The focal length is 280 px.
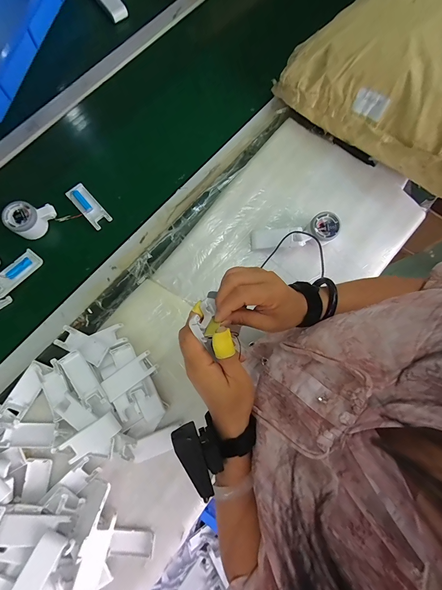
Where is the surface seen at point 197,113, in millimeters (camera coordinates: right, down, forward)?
(-54, -416, 633)

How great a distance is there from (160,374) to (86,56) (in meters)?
0.75

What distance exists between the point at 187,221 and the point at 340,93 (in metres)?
0.38

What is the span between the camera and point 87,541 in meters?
0.43

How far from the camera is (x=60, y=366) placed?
488 millimetres

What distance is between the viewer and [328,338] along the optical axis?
30.7cm

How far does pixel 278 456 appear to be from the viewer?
10.39 inches

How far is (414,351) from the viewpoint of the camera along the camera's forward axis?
241mm

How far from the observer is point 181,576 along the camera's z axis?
0.58 metres

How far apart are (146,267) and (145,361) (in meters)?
0.18

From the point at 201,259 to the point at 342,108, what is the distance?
0.40 m

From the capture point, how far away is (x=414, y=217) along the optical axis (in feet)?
2.03

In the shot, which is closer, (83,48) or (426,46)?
(426,46)

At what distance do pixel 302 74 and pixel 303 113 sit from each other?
0.272 ft

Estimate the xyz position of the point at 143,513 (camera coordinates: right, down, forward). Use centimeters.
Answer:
(-13.4, 38.0, 47.9)

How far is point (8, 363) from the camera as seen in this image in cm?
51.0

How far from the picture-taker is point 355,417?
23.5 centimetres

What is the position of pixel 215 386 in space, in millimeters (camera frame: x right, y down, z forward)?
(-5, 94, 284)

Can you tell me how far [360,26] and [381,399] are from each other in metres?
0.61

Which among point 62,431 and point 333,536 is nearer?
point 333,536

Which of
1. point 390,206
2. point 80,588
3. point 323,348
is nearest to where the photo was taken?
point 323,348

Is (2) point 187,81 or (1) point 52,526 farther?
(2) point 187,81

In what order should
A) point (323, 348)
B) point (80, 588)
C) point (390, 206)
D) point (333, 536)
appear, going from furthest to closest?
point (390, 206) → point (80, 588) → point (323, 348) → point (333, 536)
